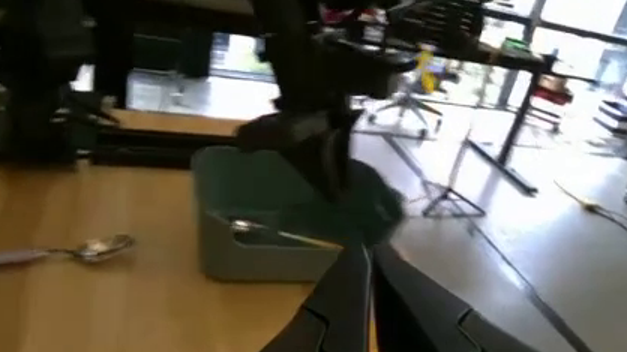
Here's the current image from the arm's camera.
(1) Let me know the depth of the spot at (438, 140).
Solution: 349.9cm
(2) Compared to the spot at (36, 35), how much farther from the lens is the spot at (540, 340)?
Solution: 127.9cm
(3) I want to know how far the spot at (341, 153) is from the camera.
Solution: 46.4cm
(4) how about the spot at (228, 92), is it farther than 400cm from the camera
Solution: no
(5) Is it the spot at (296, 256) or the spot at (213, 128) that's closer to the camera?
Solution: the spot at (296, 256)
